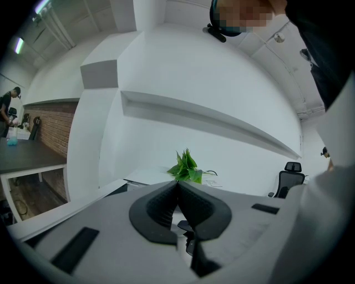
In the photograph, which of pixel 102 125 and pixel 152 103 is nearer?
pixel 102 125

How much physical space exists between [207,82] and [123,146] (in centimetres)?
86.8

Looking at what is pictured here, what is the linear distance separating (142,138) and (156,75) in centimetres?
51.1

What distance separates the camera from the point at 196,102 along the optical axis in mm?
562

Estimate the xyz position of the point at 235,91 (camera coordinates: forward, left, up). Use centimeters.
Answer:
(62.8, -55.2, 46.7)

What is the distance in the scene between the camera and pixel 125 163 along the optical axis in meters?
0.611

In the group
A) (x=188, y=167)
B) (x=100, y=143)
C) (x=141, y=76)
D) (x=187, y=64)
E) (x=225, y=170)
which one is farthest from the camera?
(x=225, y=170)

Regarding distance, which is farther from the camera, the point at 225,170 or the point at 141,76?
the point at 225,170

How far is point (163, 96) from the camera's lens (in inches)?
21.32

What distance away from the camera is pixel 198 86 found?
566mm

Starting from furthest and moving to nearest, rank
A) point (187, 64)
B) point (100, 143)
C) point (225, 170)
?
1. point (225, 170)
2. point (187, 64)
3. point (100, 143)

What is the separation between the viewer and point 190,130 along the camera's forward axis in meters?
0.714

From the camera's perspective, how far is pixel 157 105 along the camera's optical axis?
68.4cm

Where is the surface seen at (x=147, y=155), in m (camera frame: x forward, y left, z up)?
(0.644, 0.243, -0.121)

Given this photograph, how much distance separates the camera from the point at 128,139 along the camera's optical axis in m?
0.630

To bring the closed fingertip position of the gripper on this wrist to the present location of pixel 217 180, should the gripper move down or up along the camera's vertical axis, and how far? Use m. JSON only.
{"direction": "down", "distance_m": 0.131}

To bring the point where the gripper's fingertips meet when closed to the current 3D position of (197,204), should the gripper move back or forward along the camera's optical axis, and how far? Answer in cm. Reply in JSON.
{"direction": "back", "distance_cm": 4.1}

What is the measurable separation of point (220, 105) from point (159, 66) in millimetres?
583

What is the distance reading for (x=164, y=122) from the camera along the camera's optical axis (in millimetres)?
687

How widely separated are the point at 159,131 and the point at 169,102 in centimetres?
24.7

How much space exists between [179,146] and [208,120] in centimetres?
36.4

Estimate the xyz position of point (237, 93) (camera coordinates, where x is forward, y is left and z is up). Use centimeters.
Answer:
(62.8, -56.0, 44.4)

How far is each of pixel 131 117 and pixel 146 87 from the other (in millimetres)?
278

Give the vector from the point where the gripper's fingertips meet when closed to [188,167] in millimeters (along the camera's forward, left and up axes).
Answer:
(209, -37, -52)

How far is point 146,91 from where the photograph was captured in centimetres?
51.4

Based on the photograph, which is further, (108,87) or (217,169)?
(217,169)

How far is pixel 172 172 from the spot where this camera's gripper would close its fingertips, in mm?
258
